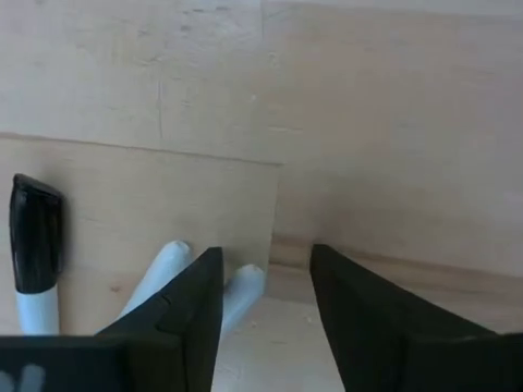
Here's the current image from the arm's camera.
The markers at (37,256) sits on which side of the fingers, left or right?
Left.

